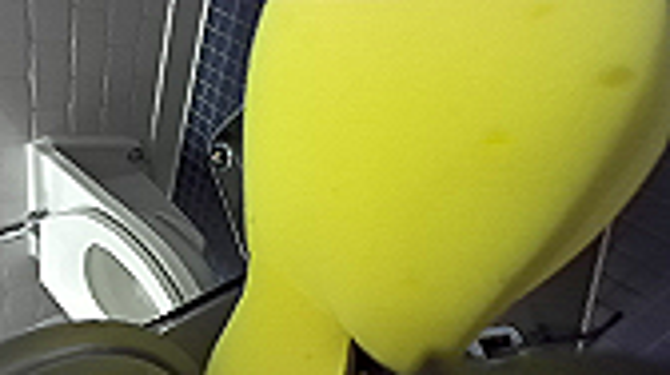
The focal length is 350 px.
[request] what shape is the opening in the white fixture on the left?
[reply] Roughly oval
[request] If you measured from the camera, how much farther would the spot at pixel <77, 201> be than the spot at pixel <620, 245>? Use a full sentence.
[reply] The additional distance from the camera to the spot at pixel <77, 201>, beyond the spot at pixel <620, 245>, is 211 mm.
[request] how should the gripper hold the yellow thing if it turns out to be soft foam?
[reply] Gently, with a light squeeze
[request] I want to know how far the point located at <93, 249> is from the camera. Use a full sentence.
[reply] From the lens, the point located at <93, 249> is about 814 mm away.
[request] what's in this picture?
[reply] A big yellow, foam-like object fills much of a washroom-like scene, with a white toilet-like fixture on the left, pale wall panels and dark blue tiles behind.
